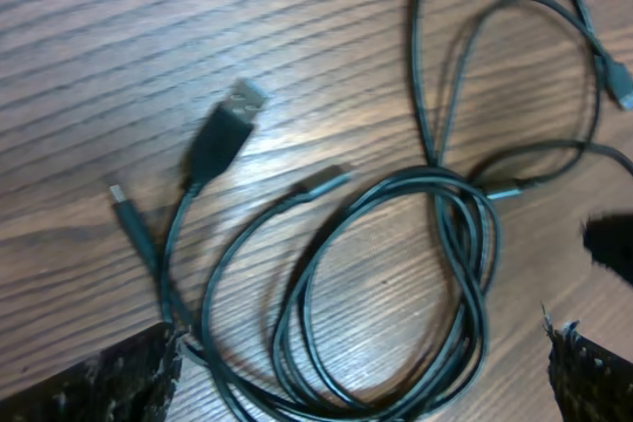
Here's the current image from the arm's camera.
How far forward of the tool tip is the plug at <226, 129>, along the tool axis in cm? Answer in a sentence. Counting only the direction the gripper points, the plug at <226, 129> is ahead of the jaw tips by 7.4cm.
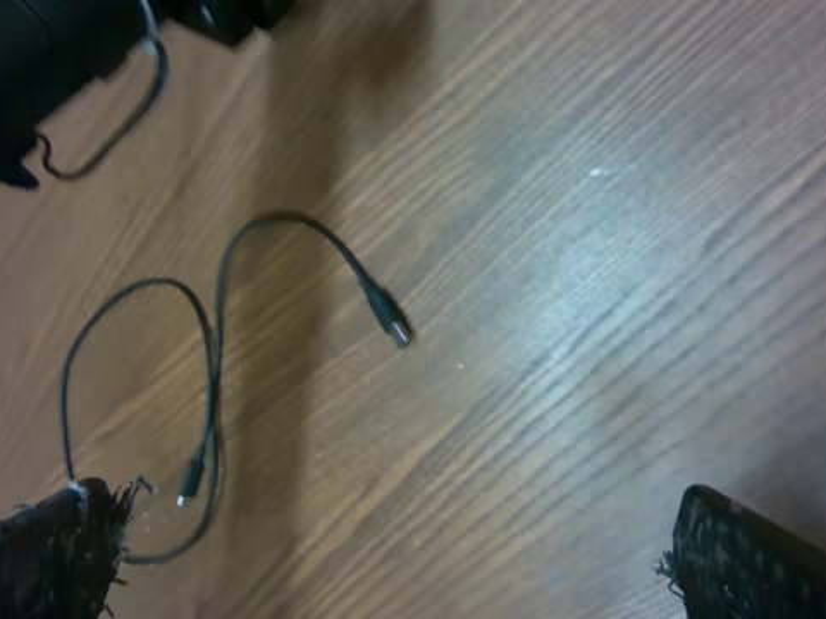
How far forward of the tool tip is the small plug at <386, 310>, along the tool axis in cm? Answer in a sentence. Counting only the direction the gripper points, the small plug at <386, 310> is ahead of the jaw tips by 23.0cm.
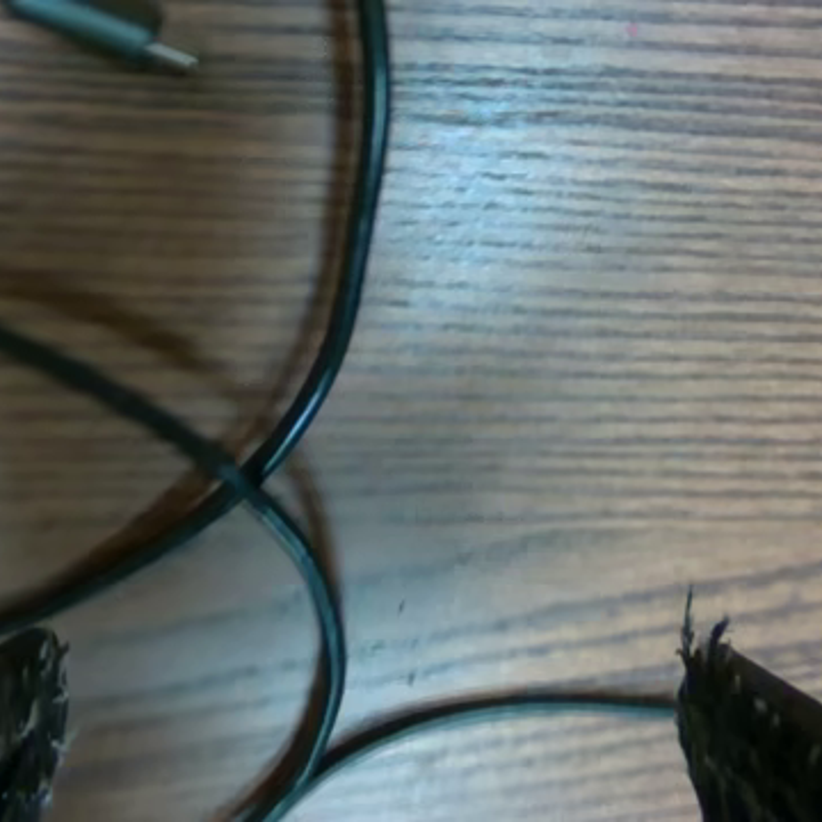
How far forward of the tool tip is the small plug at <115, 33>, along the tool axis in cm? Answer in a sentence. Counting only the direction the gripper points, the small plug at <115, 33> is ahead of the jaw tips by 6.7cm.
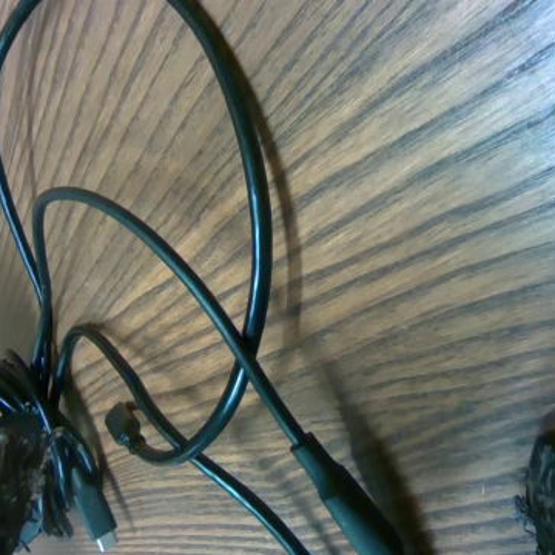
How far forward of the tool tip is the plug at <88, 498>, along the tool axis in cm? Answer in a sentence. Counting only the direction the gripper points, the plug at <88, 498> is ahead of the jaw tips by 10.5cm.
